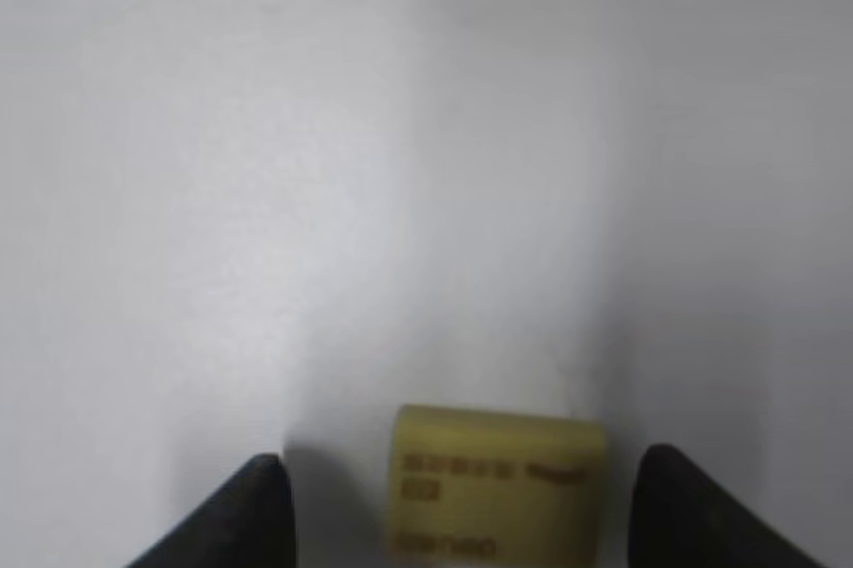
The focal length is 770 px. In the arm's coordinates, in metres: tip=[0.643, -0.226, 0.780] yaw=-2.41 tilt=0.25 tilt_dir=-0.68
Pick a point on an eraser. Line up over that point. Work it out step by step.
Eraser: pixel (490, 488)
Going straight down, the gripper lands at: (466, 510)
Error right in the image ≈ 0.004 m
Error up in the image ≈ 0.007 m
Image right, in the arm's axes = (cos(yaw), sin(yaw)) = (cos(-2.41), sin(-2.41)) = (-0.744, -0.668)
Image up, in the arm's axes = (-sin(yaw), cos(yaw)) = (0.668, -0.744)
Move = error right × image right + error up × image up = 0.004 × (-0.744, -0.668) + 0.007 × (0.668, -0.744) = (0.002, -0.008) m
Goal = tip + move = (0.643, -0.226) + (0.002, -0.008) = (0.645, -0.234) m
Distance to move = √(0.002² + (-0.008)²) = 0.008 m
Lined up before the move (within 0.02 m)? 0.008 < 0.02, so yes
